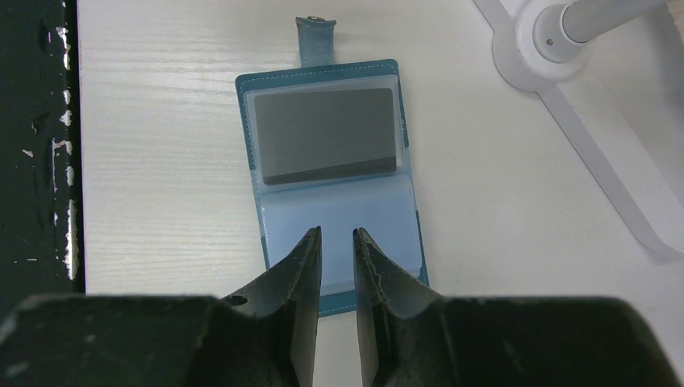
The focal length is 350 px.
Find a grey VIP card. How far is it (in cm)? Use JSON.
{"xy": [323, 129], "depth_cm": 21.4}
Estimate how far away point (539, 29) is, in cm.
21.5
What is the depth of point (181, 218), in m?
0.215
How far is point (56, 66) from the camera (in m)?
0.202
